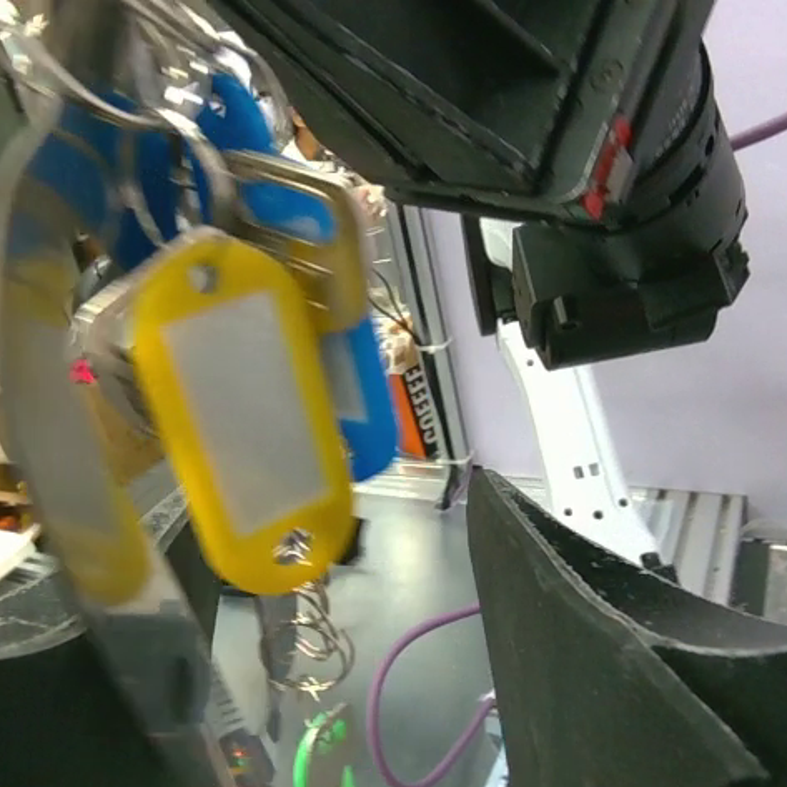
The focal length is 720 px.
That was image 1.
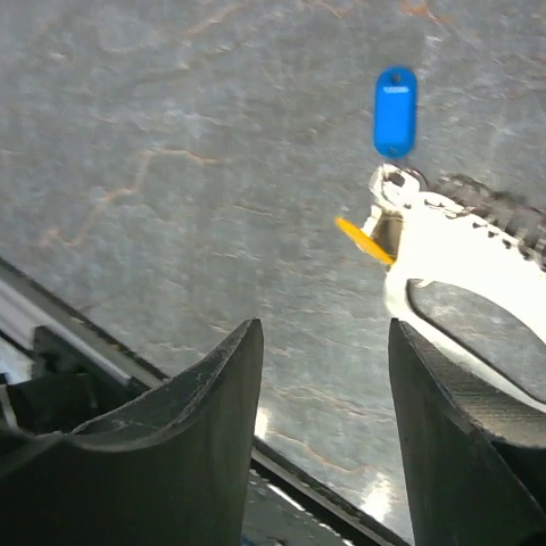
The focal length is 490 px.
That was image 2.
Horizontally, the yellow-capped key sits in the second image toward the right.
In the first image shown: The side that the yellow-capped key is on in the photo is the left.
